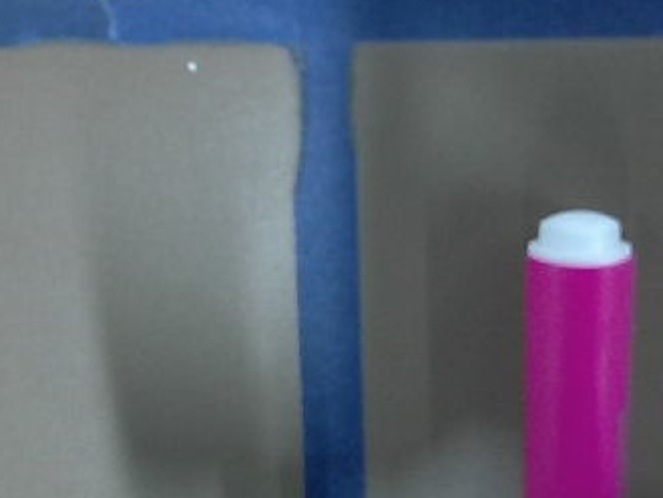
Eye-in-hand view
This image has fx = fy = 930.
> Quick sanity check: the pen located at (579, 464) more than 80 mm out from the camera?
yep
> How far away does the surface at (41, 133) sit from the point where this was shot (mm)? No need to be exact. Tell me briefly.
Somewhere near 150 mm.
> Depth to the surface at (364, 163), please. I need it in mm. No need to be exact. Tell me briefly.
Estimated at 144 mm.
